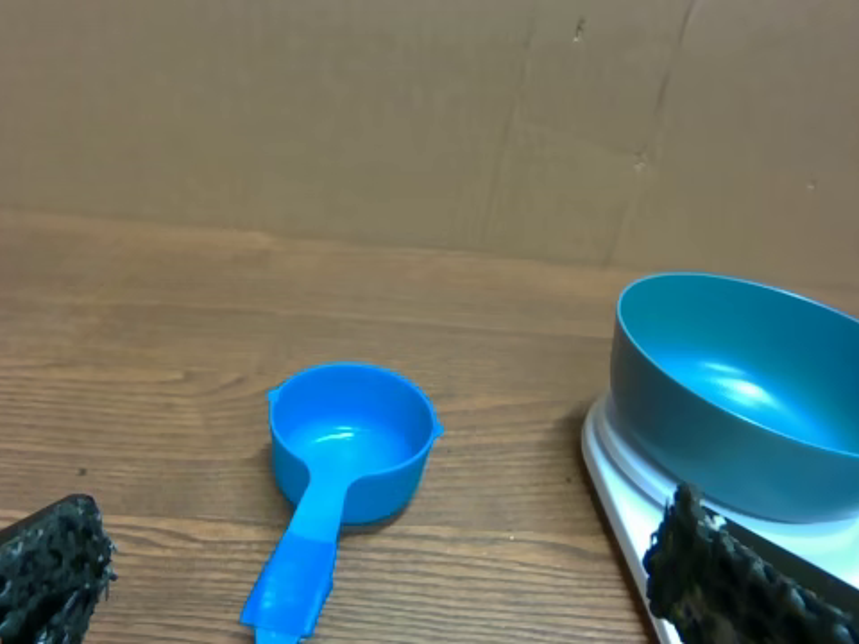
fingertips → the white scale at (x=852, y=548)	32cm
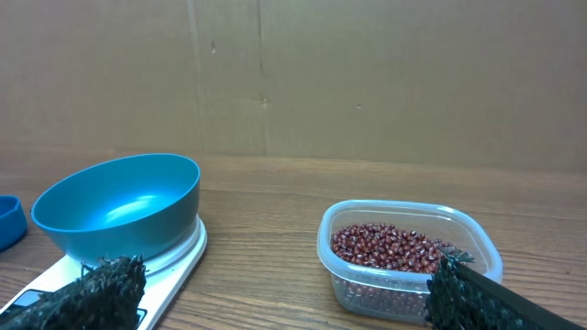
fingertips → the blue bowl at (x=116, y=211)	37cm
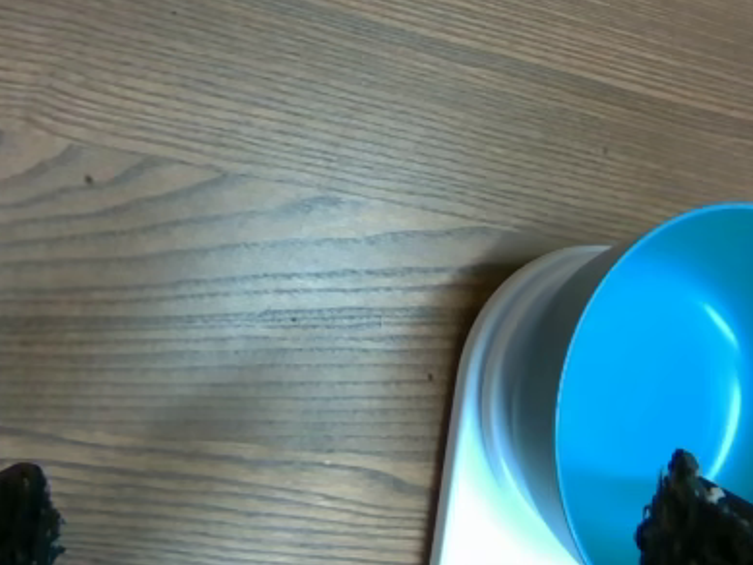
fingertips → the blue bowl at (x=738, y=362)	27cm
